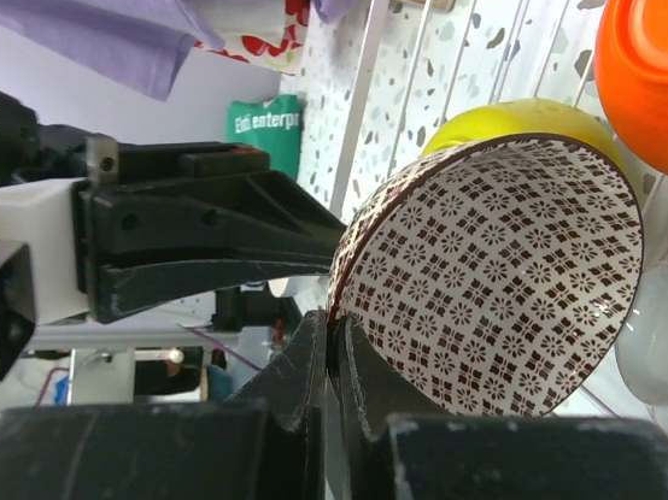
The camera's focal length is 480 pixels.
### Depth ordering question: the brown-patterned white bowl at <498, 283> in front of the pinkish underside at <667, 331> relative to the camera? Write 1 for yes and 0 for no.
0

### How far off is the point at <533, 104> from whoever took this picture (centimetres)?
25.1cm.

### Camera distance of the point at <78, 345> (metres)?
0.942m.

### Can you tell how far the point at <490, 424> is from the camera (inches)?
1.3in.

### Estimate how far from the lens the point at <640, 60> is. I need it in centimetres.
15.6cm.

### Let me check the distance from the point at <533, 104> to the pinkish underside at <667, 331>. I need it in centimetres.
14.6cm.

